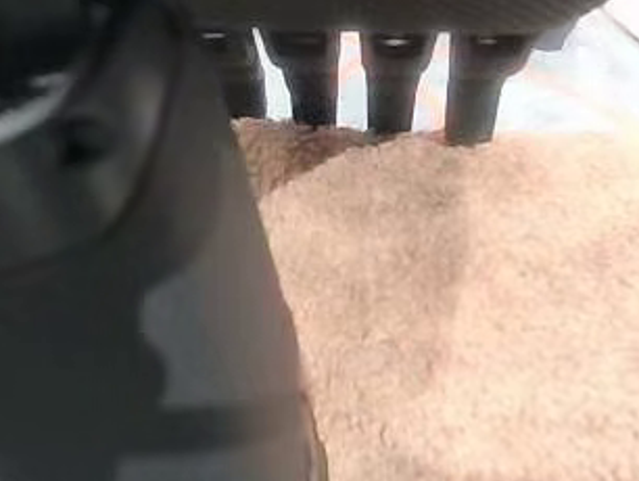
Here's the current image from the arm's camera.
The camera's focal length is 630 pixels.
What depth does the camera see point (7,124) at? 4.8 cm
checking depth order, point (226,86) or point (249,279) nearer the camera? Point (249,279)
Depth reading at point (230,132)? 6.5 cm
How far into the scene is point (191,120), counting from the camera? 5.8 cm
